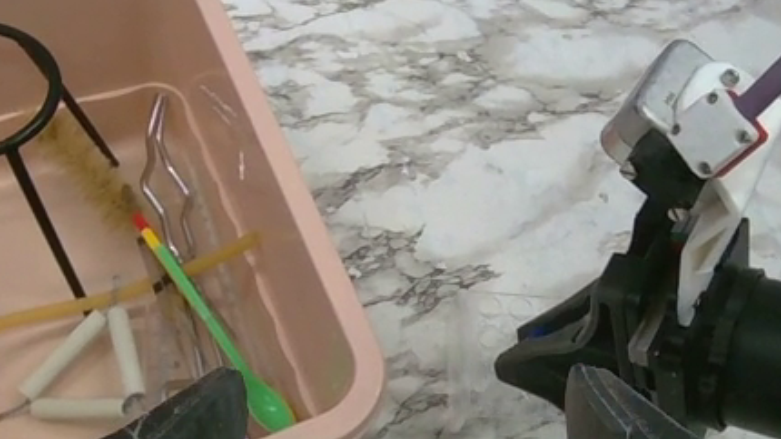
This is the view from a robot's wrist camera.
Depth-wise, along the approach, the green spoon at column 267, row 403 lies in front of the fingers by 14 centimetres.
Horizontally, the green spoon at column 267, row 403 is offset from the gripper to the left.
